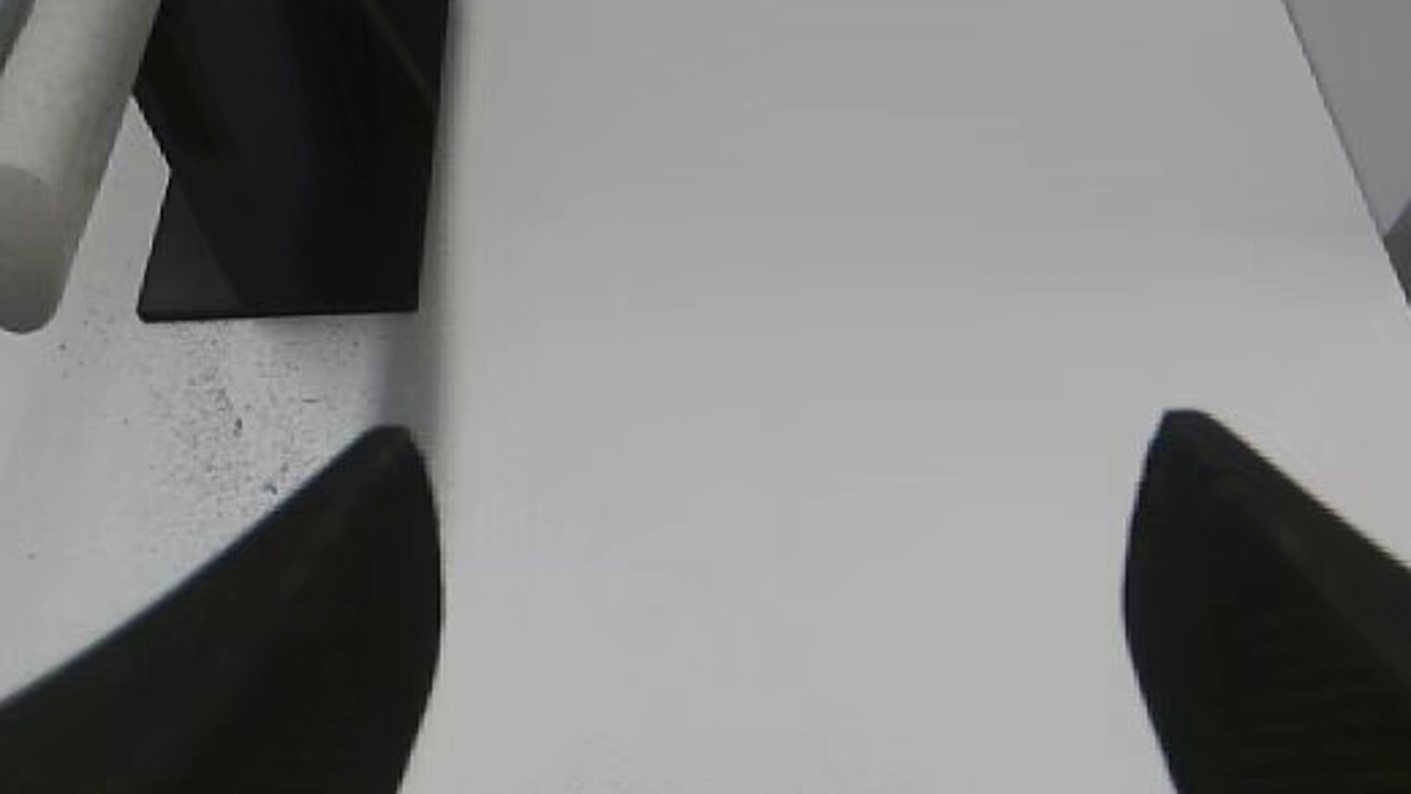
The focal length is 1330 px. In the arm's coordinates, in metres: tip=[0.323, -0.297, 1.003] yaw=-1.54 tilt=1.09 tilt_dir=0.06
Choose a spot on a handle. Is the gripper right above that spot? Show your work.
Handle: pixel (77, 80)
Spot straight below the gripper: below the picture
Error right in the picture ≈ -0.136 m
Error up in the picture ≈ 0.129 m
Picture right, in the arm's axes = (cos(yaw), sin(yaw)) = (cos(-1.54), sin(-1.54)) = (0.031, -1.000)
Picture up, in the arm's axes = (-sin(yaw), cos(yaw)) = (1.000, 0.031)
Move = error right * picture right + error up * picture up = -0.136 * (0.031, -1.000) + 0.129 * (1.000, 0.031) = (0.125, 0.140) m
New position = tip + move = (0.323, -0.297) + (0.125, 0.140) = (0.448, -0.157) m
Distance to move = sqrt(0.125^2 + 0.140^2) = 0.188 m
Lined up (within 0.02 m)? 0.188 >= 0.02, so no
